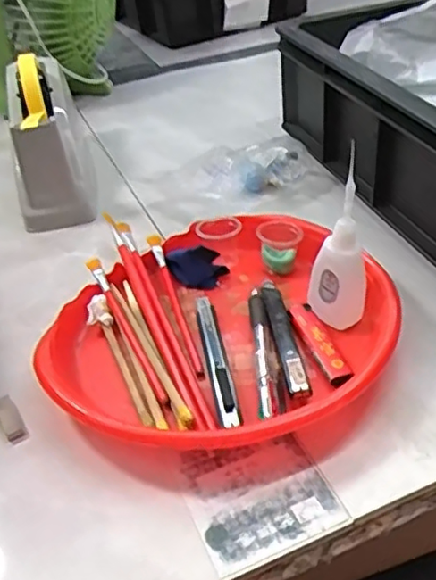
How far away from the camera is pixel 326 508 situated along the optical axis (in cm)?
34.7

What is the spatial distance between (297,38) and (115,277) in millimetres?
310

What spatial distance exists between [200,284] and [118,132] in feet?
1.295

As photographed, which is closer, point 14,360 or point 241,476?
point 241,476

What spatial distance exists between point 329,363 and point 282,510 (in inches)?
4.44

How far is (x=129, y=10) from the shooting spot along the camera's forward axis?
1.121 metres

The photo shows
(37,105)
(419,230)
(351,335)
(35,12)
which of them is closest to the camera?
(351,335)

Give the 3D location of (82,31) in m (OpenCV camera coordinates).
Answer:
(-0.166, -0.319, 0.809)

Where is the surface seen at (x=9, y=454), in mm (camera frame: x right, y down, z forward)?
(-134, 107, 407)

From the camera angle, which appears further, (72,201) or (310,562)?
(72,201)

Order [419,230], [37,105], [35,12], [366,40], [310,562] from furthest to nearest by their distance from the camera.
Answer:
[35,12], [366,40], [37,105], [419,230], [310,562]

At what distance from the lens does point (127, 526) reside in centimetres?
35.8

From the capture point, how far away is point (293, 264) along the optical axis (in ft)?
1.715

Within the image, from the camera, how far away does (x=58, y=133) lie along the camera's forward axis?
1.976 feet

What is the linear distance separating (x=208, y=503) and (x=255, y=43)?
0.847 meters

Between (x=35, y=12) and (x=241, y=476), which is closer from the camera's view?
(x=241, y=476)

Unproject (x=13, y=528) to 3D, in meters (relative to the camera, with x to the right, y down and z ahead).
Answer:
(-0.118, 0.139, 0.362)

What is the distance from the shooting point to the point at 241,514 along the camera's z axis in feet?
1.149

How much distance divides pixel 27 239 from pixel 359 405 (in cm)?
36.4

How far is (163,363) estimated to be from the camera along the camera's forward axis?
43.9cm

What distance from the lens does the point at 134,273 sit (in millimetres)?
526

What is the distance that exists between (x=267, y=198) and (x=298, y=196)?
33mm

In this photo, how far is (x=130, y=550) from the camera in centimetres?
34.4
